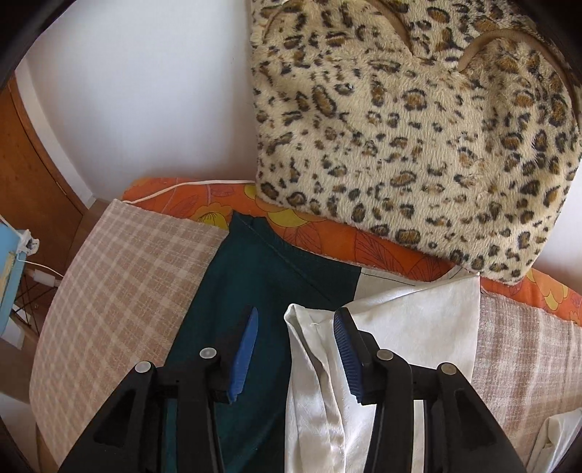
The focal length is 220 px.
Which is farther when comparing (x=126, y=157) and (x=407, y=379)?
(x=126, y=157)

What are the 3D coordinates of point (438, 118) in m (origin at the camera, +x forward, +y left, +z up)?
(0.136, -0.124, 0.115)

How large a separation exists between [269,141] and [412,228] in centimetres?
17.5

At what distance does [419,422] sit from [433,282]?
5.05 inches

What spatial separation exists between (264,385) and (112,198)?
1.241m

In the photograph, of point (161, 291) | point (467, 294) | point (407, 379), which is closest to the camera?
point (407, 379)

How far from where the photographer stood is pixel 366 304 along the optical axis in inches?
6.66

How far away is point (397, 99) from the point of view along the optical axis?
0.143m

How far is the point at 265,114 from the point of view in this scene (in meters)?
0.206

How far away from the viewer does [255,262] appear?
0.207 metres

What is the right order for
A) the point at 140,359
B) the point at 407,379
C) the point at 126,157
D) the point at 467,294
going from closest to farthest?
the point at 407,379
the point at 467,294
the point at 140,359
the point at 126,157

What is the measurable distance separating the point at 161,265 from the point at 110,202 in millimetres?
1167

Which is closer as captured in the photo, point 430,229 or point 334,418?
point 334,418

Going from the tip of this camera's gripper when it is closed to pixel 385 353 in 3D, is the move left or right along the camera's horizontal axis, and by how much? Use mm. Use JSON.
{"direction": "right", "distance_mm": 35}

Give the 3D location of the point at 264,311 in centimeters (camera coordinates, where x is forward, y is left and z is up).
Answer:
(19.1, 2.5, -5.2)

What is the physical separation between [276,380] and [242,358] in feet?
0.349

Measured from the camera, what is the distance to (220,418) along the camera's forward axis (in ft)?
0.479

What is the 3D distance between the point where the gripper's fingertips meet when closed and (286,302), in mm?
67

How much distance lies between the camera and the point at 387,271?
203 millimetres

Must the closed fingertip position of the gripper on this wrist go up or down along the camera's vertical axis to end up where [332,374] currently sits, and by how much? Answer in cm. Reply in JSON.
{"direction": "down", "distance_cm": 5.4}

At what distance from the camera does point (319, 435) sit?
12.8 cm

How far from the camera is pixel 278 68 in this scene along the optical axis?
16.1 cm

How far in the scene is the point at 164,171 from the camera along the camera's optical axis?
0.496 meters

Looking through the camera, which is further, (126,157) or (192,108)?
(126,157)

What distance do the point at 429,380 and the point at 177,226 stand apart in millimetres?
310

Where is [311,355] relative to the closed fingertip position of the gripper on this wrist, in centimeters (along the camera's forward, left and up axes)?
(2.8, -1.2, -4.1)

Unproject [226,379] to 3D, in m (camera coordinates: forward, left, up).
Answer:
(0.064, 0.022, -0.042)
